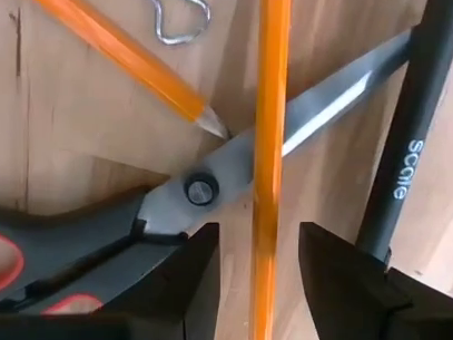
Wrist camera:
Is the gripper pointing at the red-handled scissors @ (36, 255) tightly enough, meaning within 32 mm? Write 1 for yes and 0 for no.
0
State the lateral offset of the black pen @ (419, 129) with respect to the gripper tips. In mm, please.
right by 41 mm
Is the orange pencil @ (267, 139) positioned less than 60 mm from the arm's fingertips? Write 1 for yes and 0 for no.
1
